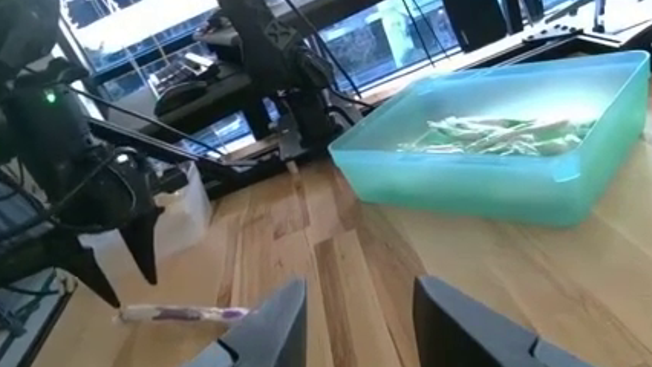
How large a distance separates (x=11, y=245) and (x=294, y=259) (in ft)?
0.79

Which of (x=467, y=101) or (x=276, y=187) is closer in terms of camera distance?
(x=467, y=101)

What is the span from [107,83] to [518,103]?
349.9cm

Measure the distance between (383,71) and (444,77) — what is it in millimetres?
3277

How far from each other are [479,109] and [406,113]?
0.08 metres

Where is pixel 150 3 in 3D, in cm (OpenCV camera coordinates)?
(-117.9, -120.5, 337.5)

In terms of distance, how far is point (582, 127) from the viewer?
1.495 feet

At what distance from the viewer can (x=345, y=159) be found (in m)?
0.50

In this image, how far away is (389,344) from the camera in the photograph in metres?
0.34

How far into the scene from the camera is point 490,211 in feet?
1.38

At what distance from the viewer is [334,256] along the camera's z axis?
0.46m

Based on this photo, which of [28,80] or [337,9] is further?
[337,9]

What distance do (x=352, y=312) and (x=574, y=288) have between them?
0.518 ft

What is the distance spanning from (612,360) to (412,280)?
15.3 centimetres

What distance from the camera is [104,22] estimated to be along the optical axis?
339.0 cm

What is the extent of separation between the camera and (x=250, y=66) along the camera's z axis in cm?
63.9

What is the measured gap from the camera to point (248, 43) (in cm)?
61.5

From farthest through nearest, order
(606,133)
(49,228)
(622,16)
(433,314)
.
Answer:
(622,16) > (49,228) > (606,133) > (433,314)

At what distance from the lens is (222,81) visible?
1.08 metres

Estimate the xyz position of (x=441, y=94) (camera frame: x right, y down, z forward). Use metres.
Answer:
(0.139, -0.107, 0.606)

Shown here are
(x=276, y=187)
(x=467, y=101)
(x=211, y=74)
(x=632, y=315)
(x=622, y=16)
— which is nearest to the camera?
(x=632, y=315)

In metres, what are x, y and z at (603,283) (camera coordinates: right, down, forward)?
(0.180, 0.065, 0.319)
